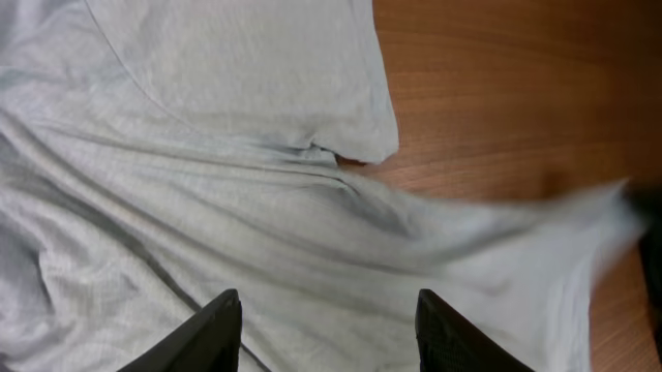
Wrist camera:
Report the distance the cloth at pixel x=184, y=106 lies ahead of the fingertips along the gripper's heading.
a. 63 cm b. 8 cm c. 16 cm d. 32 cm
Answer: c.
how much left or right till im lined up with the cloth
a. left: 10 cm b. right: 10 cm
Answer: a.
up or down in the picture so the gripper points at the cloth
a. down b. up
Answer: b.
